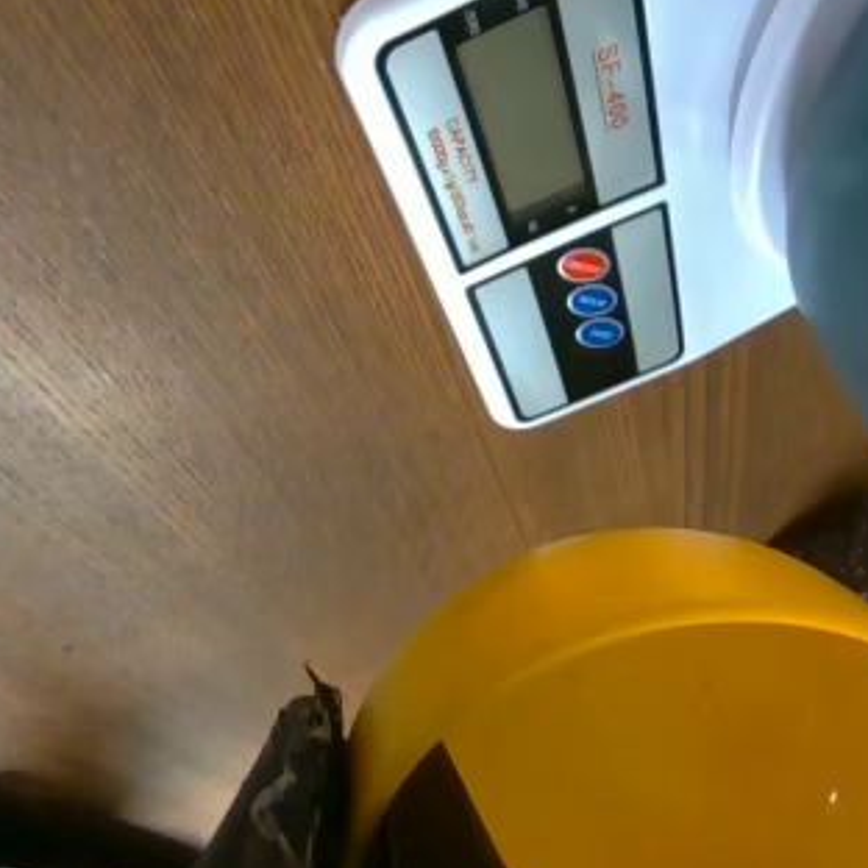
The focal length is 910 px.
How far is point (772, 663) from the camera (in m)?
0.10
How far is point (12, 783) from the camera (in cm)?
37.7
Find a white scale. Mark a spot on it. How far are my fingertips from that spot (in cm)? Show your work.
Where the fingertips would meet: at (365, 746), depth ≈ 9.5 cm
White scale: at (580, 68), depth ≈ 19.8 cm
Ahead = object depth - fingertip depth = 19.8 - 9.5 = 10.3 cm
Right of the fingertips ≈ 4.6 cm
Down from the fingertips ≈ -11.2 cm
Total distance = √(ahead² + right² + down²) = √(10.3² + 4.6² + (-11.2)²) = 15.9 cm
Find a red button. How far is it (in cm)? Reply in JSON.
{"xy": [585, 262], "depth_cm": 24.4}
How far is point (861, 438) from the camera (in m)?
0.42
